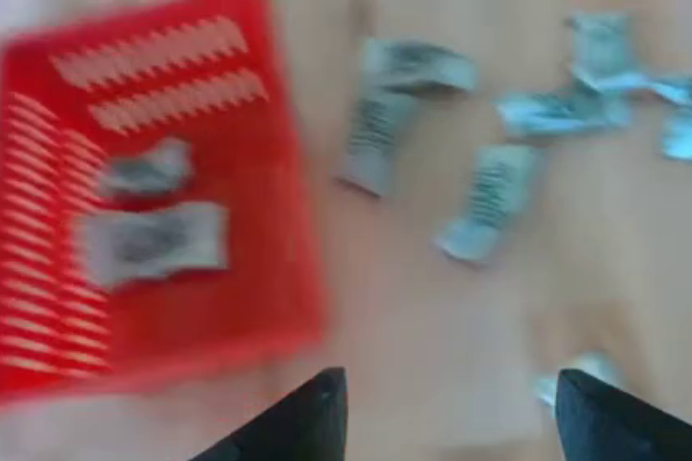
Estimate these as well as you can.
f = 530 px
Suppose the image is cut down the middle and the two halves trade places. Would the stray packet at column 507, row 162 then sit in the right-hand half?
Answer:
no
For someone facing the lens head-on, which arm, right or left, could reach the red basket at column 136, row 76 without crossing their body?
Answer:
right
